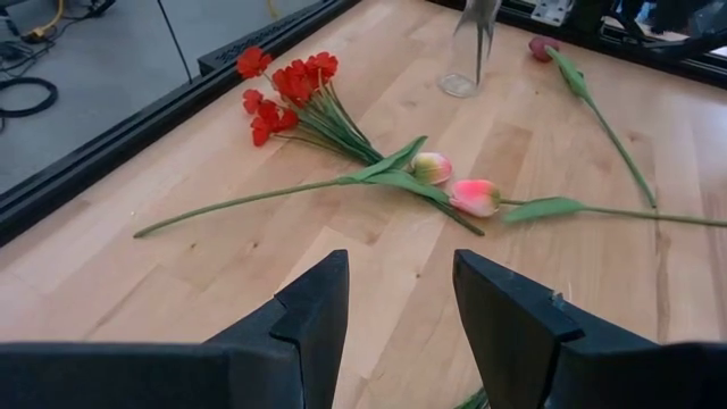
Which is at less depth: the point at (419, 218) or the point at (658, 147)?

the point at (419, 218)

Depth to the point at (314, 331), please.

approximately 6.6 centimetres

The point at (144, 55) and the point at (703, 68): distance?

approximately 249.8 centimetres

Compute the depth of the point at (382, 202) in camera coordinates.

approximately 35.5 centimetres

